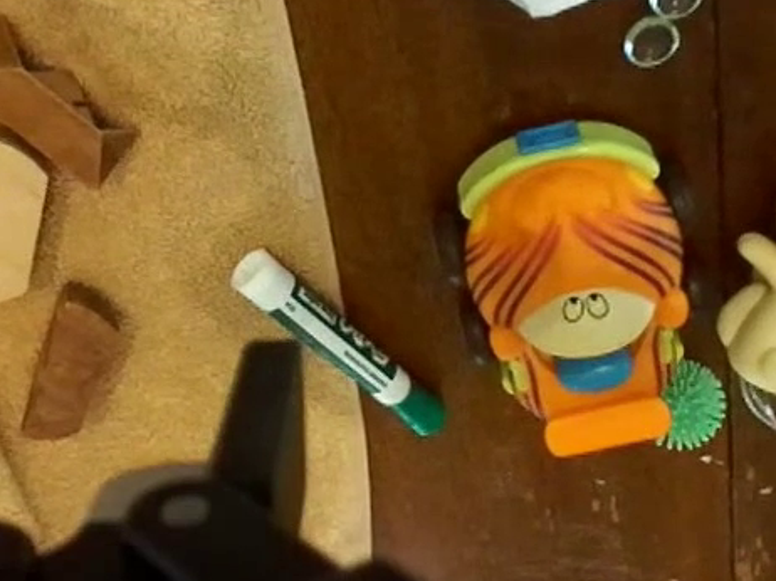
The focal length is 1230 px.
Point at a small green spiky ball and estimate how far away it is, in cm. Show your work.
Location: (696, 405)
Edge pixels: (688, 450), (700, 366)
Apparent span = √((700 − 688)² + (450 − 366)²) = 85 px
True span ≈ 3.5 cm
Distance from the camera = focal length × true span ÷ apparent span = 1230 × 3.5 ÷ 85 = 50.6 cm
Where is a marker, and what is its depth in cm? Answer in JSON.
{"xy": [336, 340], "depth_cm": 48.8}
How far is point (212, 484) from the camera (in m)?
0.12
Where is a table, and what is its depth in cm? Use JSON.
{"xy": [499, 565], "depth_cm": 59.7}
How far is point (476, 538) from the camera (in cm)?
58.5
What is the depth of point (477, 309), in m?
0.47
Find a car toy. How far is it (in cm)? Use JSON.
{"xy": [575, 261], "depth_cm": 42.1}
